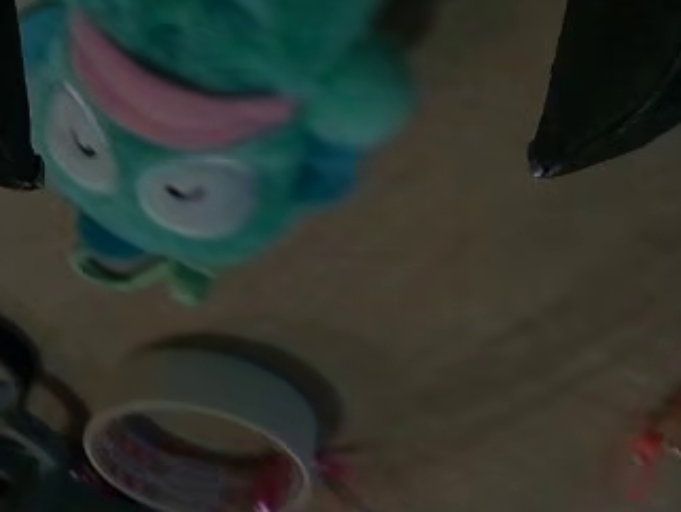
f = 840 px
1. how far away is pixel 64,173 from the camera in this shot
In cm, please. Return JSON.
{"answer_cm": 17.4}
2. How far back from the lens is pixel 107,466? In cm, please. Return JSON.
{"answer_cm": 31.2}
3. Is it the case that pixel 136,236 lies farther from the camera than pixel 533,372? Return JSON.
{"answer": false}
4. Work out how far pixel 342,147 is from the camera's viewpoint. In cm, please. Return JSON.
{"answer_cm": 16.7}
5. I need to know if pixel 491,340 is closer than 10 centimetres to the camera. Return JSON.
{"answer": false}
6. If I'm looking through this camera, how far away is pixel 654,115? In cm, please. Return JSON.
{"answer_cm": 9.1}
